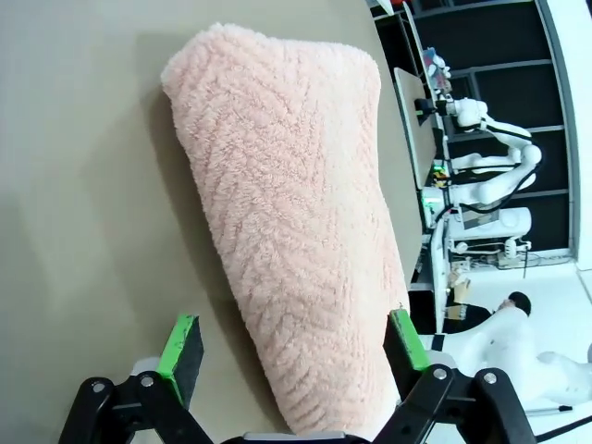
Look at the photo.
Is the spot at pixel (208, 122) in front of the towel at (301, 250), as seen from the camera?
Yes
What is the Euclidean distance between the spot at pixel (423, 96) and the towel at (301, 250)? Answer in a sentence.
From the spot at pixel (423, 96) to the towel at (301, 250) it is 2403 millimeters.
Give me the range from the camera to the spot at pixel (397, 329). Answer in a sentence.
In camera coordinates, the spot at pixel (397, 329) has a depth of 128 millimeters.
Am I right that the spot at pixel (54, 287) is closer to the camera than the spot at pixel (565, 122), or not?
Yes
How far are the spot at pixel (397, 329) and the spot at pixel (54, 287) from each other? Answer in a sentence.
The estimated distance from the spot at pixel (54, 287) to the spot at pixel (397, 329) is 135 millimeters.
